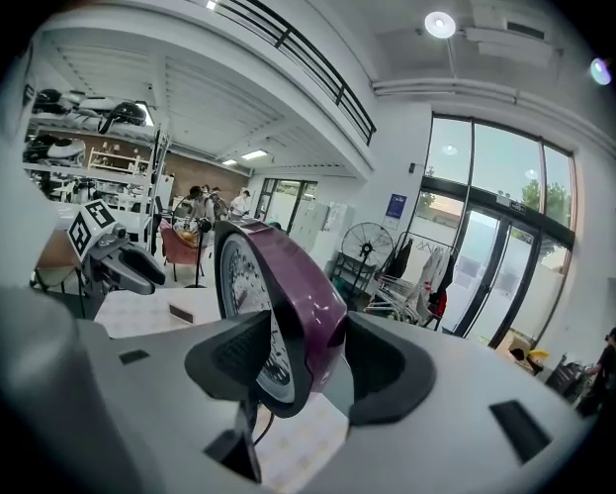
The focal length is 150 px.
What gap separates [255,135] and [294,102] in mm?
1581

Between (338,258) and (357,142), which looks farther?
(338,258)

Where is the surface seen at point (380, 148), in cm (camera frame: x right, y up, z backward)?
(161.2, 216.6, -276.8)

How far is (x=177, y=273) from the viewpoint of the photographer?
2066 mm

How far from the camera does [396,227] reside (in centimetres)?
256.4

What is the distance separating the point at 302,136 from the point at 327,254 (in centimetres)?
238.3

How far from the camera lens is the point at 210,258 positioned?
287.4 cm

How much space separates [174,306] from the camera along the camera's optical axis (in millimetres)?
426

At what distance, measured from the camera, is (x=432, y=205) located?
91.38 inches

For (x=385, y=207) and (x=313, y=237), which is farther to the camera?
(x=313, y=237)

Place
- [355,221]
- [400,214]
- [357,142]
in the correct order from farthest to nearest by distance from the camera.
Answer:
[355,221], [400,214], [357,142]

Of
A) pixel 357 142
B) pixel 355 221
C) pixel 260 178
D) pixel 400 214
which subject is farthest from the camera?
pixel 260 178

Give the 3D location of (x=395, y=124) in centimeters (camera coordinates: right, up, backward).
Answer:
(198.9, 276.9, -251.3)

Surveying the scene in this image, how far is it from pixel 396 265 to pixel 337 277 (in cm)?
114.9

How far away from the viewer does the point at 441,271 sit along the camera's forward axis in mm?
1792

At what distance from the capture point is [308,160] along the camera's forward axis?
3.62m

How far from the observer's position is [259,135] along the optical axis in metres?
2.35

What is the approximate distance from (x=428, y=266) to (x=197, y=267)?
350.7 cm

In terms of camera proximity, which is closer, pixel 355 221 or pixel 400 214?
pixel 400 214

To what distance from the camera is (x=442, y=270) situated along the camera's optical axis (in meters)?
1.79

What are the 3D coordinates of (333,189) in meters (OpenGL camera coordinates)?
(0.639, 1.422, -3.532)

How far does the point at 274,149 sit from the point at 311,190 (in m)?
1.53

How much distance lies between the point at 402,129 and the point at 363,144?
4.372ft
